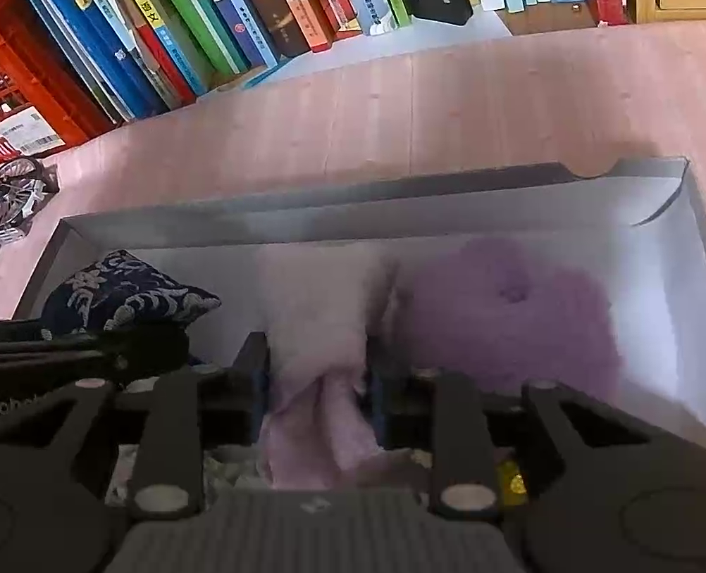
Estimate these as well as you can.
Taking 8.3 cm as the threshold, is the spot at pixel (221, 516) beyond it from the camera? no
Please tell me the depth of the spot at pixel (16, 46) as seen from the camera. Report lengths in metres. ~0.264 m
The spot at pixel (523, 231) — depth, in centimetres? ~19.0 cm
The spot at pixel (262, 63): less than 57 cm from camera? yes
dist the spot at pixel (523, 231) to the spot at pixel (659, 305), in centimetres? ~5.9 cm
